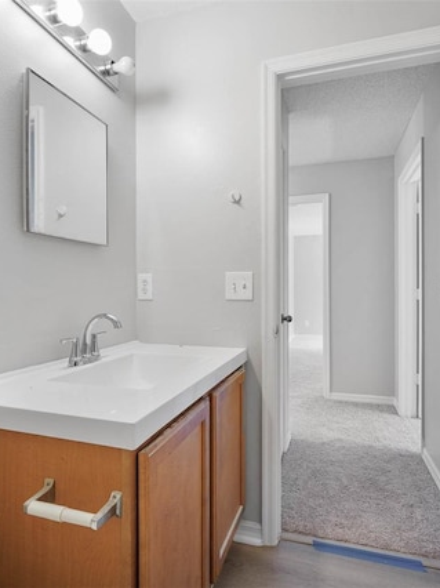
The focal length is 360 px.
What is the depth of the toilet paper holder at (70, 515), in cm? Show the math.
Edge pixels: (28, 498), (121, 515)
Real size ≈ 17.9 cm
Apparent size = √((121 − 28)² + (515 − 498)²) = 95 px
Depth = focal length × real size / apparent size = 360 × 17.9 / 95 = 67.8 cm
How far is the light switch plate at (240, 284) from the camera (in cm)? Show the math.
Edge pixels: (239, 271), (239, 300)
Real size ≈ 12.7 cm
Apparent size = 300 − 271 = 29 px
Depth = focal length × real size / apparent size = 360 × 12.7 / 29 = 157.7 cm
